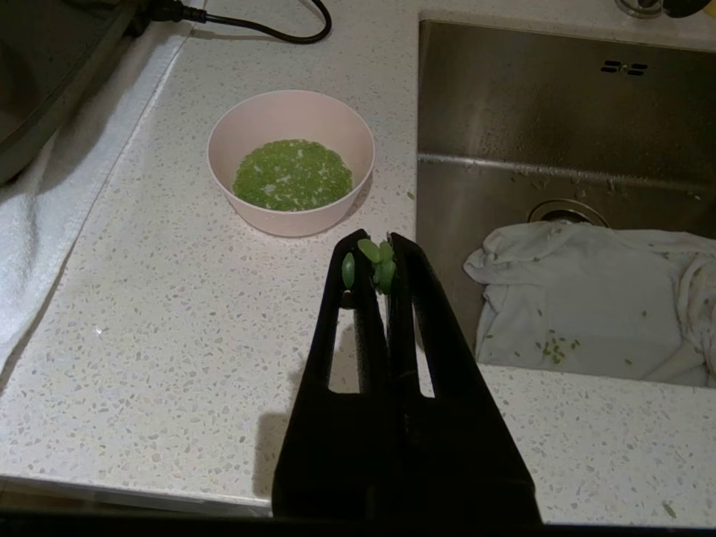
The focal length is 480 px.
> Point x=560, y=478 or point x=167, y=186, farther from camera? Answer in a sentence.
Of point x=560, y=478 and point x=167, y=186, the more distant from the viewpoint is point x=167, y=186.
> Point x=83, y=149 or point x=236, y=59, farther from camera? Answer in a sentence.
Of point x=83, y=149 and point x=236, y=59, the more distant from the viewpoint is point x=236, y=59.
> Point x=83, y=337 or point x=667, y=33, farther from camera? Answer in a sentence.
Of point x=83, y=337 and point x=667, y=33, the more distant from the viewpoint is point x=667, y=33.
